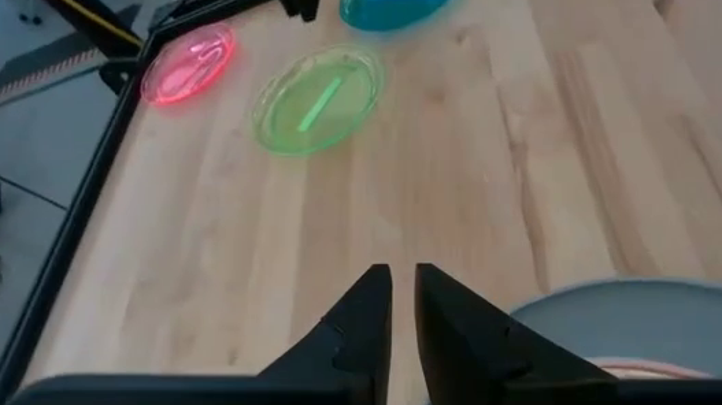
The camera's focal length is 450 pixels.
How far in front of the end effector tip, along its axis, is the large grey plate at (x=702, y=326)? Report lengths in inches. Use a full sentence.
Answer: In the pointing direction, the distance still to close between the jaws and the large grey plate at (x=702, y=326) is 4.7 in.
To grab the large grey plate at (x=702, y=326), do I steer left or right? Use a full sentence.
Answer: Aligning the TCP with the large grey plate at (x=702, y=326) requires a shift to the right.
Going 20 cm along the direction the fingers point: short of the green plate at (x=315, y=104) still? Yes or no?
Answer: Yes.
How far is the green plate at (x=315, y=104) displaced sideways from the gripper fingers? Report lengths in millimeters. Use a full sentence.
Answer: The left/right displacement of the green plate at (x=315, y=104) relative to the tool tip is 61 mm to the left.
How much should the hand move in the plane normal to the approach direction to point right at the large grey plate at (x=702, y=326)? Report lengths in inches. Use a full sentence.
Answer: To line the gripper up with the large grey plate at (x=702, y=326) in its own frame, it should move 7.3 in to the right and 3.6 in down.
